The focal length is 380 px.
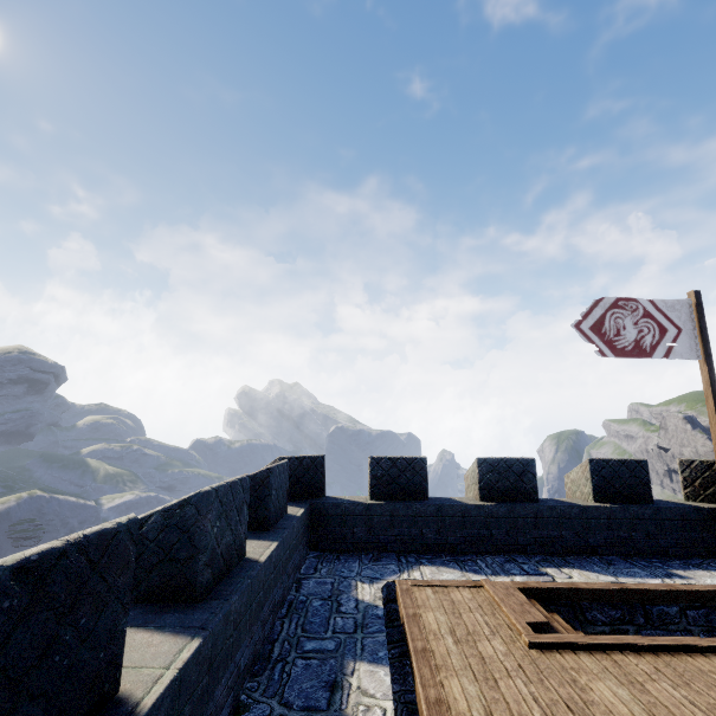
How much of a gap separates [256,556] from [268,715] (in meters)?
1.52

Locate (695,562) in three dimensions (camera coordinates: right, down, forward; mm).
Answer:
(6870, 4198, 7800)

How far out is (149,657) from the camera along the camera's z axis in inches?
102

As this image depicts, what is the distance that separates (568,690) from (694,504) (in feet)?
23.2

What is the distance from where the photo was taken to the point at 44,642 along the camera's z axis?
1.72 metres

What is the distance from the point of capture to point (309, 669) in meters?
4.18

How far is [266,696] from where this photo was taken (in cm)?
374

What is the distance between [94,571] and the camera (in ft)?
6.66

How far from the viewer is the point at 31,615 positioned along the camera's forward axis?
1.65m

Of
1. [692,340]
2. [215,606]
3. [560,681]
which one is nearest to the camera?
[215,606]

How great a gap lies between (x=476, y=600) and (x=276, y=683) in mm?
3389

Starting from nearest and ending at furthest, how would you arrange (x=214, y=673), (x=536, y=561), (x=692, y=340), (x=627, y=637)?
(x=214, y=673) → (x=627, y=637) → (x=536, y=561) → (x=692, y=340)

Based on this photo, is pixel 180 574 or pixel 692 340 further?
pixel 692 340

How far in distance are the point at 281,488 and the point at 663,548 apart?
819 cm

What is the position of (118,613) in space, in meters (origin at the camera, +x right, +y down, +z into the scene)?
(-1.41, 1.51, 2.24)

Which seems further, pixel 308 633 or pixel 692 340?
pixel 692 340

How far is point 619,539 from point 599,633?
2.35m

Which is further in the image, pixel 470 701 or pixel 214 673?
pixel 470 701

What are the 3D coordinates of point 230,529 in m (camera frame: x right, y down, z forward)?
(-1.40, 1.89, 4.15)

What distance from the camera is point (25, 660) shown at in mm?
1623

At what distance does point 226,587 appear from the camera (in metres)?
3.77

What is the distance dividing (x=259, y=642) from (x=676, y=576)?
24.5 feet

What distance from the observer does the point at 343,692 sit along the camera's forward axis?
3807 millimetres
